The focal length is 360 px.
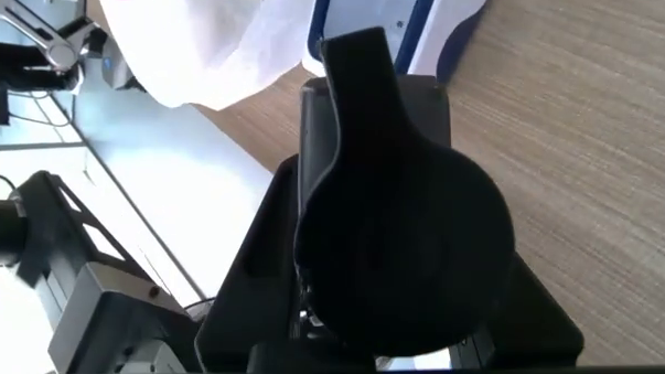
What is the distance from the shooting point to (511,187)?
227 millimetres

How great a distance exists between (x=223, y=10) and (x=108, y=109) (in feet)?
7.738

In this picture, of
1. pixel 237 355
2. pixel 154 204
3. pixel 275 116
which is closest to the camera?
pixel 237 355

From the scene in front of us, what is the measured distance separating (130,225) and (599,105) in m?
2.521

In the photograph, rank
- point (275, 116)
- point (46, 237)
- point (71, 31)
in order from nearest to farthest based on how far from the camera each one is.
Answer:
point (275, 116), point (46, 237), point (71, 31)

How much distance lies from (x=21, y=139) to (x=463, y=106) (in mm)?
3167

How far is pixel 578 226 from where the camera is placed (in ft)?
0.680

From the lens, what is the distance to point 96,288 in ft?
1.244

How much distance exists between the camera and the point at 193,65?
37.7cm

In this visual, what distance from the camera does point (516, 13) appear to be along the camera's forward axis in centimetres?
21.4

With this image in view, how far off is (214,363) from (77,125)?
3.238 meters

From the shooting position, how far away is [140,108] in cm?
202.8

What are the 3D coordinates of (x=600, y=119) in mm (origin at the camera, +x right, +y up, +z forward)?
(146, 37, 195)

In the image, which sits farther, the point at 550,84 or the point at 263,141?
the point at 263,141

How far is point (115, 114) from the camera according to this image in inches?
88.50

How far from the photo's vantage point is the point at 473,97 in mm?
234

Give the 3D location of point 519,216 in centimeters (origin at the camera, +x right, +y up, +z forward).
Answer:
(11.8, -1.9, 22.6)

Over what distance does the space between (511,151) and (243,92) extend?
0.233 m

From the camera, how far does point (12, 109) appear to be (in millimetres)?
2608

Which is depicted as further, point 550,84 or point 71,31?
point 71,31

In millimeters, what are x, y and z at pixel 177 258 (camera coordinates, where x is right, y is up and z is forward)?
(-865, -399, 1997)

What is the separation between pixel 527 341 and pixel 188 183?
1.927 metres

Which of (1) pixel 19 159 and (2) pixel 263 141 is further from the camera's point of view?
(1) pixel 19 159
